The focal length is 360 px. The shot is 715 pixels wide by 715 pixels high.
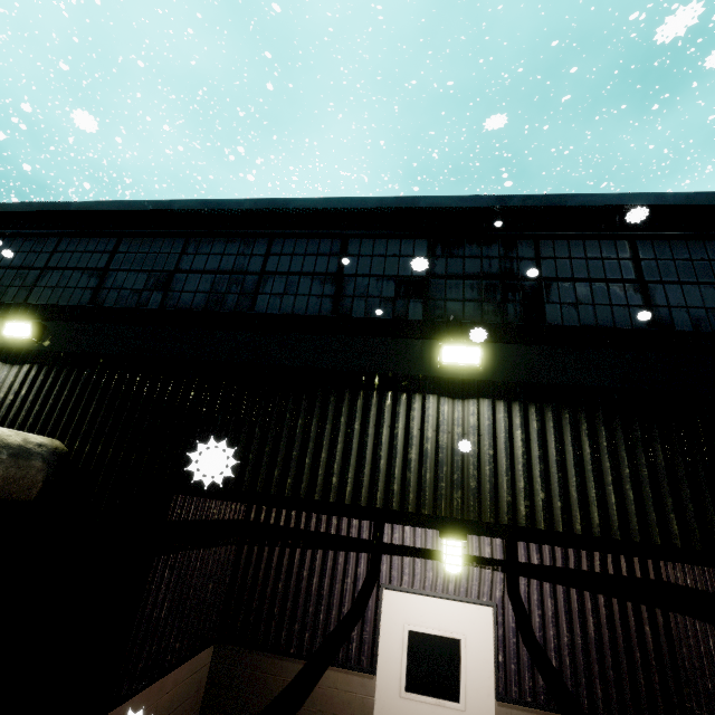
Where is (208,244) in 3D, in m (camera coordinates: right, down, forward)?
(-2.39, -1.82, 5.74)

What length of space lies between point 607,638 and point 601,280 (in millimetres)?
4586

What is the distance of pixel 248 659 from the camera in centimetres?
498

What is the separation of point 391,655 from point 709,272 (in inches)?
253

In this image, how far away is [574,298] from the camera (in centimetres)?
454

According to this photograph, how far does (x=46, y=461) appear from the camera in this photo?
4043 mm

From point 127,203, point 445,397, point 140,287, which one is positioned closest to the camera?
point 445,397

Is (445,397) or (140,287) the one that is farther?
(140,287)

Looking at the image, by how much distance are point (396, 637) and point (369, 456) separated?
2.94 meters

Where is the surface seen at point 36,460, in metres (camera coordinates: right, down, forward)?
(-3.53, 1.14, 3.93)

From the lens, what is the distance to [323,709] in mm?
4664

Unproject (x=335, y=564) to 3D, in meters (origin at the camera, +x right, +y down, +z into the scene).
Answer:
(-0.32, 3.08, 5.32)

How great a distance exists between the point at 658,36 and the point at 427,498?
3.63 m

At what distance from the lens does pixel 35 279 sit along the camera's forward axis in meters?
5.92

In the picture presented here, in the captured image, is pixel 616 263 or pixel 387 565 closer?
pixel 616 263

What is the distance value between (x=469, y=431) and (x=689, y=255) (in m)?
3.75

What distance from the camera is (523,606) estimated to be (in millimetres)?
4832

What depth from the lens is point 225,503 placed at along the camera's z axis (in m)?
5.17

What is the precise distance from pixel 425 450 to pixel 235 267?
3.87m

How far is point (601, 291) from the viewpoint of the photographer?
453cm

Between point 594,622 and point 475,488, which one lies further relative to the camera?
point 594,622

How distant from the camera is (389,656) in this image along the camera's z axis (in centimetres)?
482

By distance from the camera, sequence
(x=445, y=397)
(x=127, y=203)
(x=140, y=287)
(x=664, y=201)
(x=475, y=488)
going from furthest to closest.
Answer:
1. (x=127, y=203)
2. (x=140, y=287)
3. (x=664, y=201)
4. (x=445, y=397)
5. (x=475, y=488)
